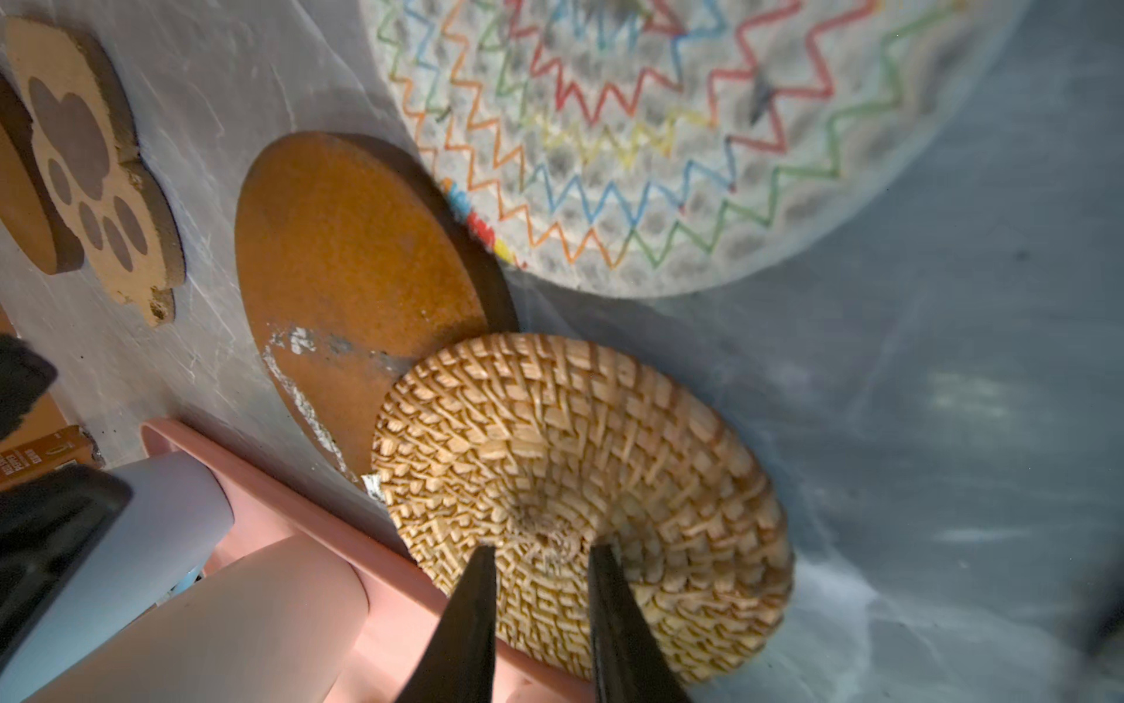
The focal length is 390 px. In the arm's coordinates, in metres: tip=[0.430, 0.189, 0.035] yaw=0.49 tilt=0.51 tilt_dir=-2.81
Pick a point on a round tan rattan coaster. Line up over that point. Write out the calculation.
Round tan rattan coaster: at (544, 447)
Going straight down, the gripper lands at: (556, 544)
Gap right in the picture ~ -0.002 m
Gap up in the picture ~ 0.027 m
Picture right, in the arm's axes = (cos(yaw), sin(yaw)) = (cos(0.49), sin(0.49)) = (0.882, 0.471)
Picture up, in the arm's axes = (-sin(yaw), cos(yaw)) = (-0.471, 0.882)
Move = gap right * picture right + gap up * picture up = -0.002 * (0.882, 0.471) + 0.027 * (-0.471, 0.882) = (-0.014, 0.023) m
Target = tip + move = (0.430, 0.189) + (-0.014, 0.023) = (0.416, 0.212) m
Distance to move = sqrt((-0.014)**2 + 0.023**2) = 0.027 m
Already lined up (within 0.02 m)? 0.027 >= 0.02, so no
